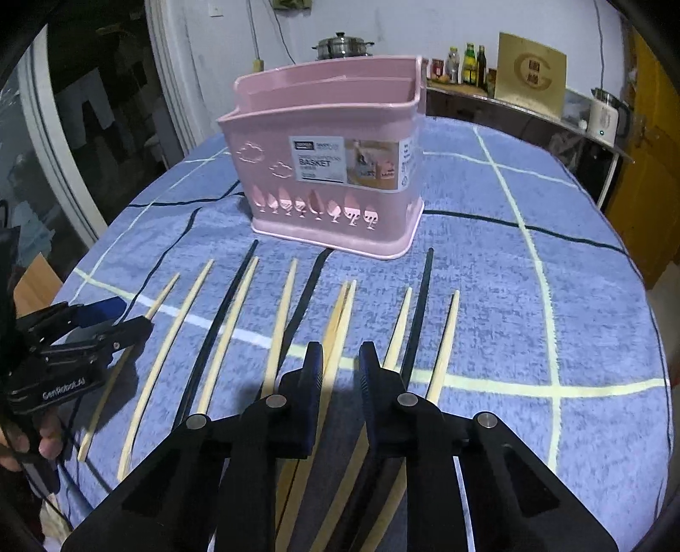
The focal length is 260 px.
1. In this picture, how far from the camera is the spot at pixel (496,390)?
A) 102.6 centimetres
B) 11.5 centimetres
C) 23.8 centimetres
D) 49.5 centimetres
B)
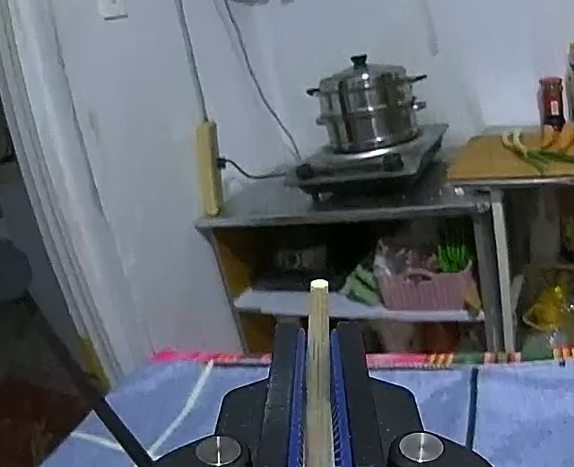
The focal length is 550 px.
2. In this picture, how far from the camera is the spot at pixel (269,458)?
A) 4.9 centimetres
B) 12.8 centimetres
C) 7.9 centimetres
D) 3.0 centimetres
C)
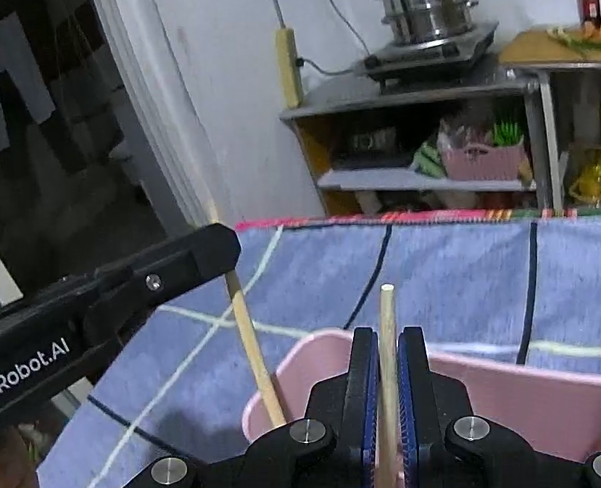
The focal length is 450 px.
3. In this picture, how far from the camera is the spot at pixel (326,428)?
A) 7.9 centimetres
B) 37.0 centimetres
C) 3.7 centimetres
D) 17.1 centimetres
A)
